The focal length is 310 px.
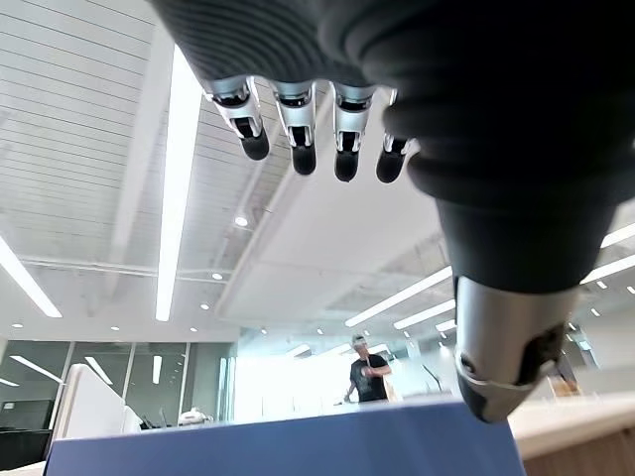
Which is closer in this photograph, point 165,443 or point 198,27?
point 198,27

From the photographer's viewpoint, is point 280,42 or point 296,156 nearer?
point 280,42

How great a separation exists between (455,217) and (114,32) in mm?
1757

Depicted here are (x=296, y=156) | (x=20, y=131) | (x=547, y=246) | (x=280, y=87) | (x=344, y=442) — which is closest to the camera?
(x=547, y=246)

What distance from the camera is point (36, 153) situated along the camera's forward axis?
1.766 metres

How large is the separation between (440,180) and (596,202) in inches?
1.02

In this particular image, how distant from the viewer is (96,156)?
1.827 meters

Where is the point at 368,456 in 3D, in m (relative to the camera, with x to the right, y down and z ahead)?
(0.018, 0.083, 0.127)

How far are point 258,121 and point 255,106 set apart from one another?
1.2 cm

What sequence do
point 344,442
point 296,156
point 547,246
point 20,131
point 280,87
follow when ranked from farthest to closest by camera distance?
point 20,131, point 296,156, point 344,442, point 280,87, point 547,246

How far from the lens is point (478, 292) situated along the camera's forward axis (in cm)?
7.4

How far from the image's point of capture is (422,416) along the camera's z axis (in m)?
0.135

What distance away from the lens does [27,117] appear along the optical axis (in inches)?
61.77

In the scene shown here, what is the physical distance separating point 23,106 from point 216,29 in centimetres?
215.6

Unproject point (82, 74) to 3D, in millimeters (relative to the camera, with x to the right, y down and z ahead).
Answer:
(-1104, -818, 1421)

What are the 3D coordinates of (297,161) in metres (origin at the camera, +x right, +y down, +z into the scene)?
(-0.016, -0.055, 0.185)

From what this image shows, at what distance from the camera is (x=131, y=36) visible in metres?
1.297

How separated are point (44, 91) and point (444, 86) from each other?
2.088 metres

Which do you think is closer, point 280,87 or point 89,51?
point 280,87

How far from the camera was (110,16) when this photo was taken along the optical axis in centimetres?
123.0

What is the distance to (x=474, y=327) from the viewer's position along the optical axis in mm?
79

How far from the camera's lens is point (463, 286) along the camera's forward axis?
0.079 metres

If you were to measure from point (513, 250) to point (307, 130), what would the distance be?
124 mm
